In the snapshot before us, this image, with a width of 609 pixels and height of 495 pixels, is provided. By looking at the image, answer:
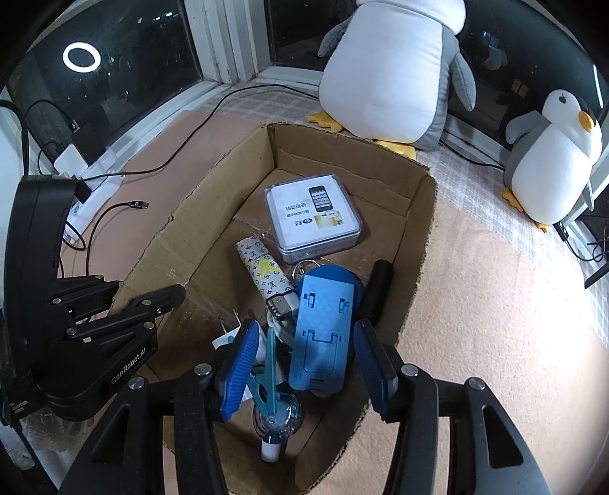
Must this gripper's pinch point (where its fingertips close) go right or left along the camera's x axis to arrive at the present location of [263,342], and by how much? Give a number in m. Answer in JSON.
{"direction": "left", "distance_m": 0.028}

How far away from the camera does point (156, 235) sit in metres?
0.148

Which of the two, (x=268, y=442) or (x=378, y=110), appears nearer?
(x=268, y=442)

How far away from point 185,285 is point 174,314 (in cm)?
2.8

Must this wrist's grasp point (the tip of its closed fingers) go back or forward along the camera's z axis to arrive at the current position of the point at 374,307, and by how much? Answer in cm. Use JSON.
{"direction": "forward", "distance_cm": 2.8}

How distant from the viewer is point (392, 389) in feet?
0.225

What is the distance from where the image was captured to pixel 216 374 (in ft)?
0.243

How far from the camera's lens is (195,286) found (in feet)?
0.639

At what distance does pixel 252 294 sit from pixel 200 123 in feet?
1.073

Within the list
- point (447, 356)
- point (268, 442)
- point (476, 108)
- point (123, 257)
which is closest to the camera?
point (268, 442)

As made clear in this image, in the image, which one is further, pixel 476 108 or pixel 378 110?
pixel 476 108

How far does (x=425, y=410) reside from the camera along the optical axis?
54mm

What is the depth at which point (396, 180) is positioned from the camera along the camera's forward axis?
192mm

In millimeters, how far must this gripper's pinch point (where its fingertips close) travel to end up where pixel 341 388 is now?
52

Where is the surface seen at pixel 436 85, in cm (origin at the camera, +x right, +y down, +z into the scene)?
(15.2, -20.9, 18.2)

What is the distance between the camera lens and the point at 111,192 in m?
0.261

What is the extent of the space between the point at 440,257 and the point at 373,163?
0.367 feet

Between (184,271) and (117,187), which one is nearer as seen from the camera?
(184,271)

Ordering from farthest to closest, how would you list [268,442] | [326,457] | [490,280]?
[490,280], [268,442], [326,457]

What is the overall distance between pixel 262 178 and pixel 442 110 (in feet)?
0.803

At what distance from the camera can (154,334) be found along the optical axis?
0.383 feet

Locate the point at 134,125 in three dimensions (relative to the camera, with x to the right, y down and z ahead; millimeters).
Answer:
(-331, -271, 304)

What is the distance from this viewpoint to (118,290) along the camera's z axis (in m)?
0.129

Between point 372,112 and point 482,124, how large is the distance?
9.31 inches

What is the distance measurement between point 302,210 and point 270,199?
0.103ft

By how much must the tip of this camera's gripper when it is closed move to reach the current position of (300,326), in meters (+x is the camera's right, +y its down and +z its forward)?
(-0.004, 0.004, 0.020)

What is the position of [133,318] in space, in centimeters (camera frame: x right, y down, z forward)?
(-10.9, 3.4, 11.7)
